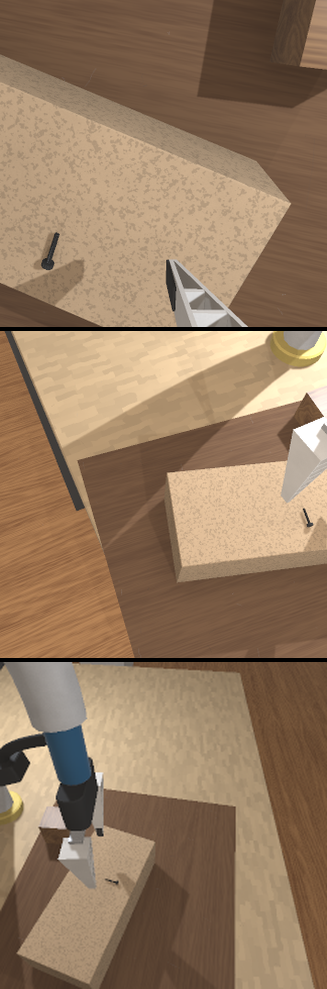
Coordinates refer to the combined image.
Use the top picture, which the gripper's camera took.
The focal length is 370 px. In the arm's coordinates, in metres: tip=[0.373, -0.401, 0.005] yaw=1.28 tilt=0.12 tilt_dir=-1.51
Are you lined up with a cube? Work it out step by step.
Cube: pixel (325, 13)
Spot straight below the gripper: (76, 217)
Gap right in the image ≈ 0.122 m
Gap up in the image ≈ 0.108 m
Image right, in the arm's axes = (cos(yaw), sin(yaw)) = (cos(1.28), sin(1.28)) = (0.287, 0.958)
Image up, in the arm's axes = (-sin(yaw), cos(yaw)) = (-0.958, 0.287)
Move = gap right · image right + gap up · image up = 0.122 · (0.287, 0.958) + 0.108 · (-0.958, 0.287) = (-0.068, 0.148) m
New position = tip + move = (0.373, -0.401) + (-0.068, 0.148) = (0.305, -0.253) m
Distance to move = √((-0.068)² + 0.148²) = 0.163 m
Lined up (within 0.02 m)? 0.163 ≥ 0.02, so no
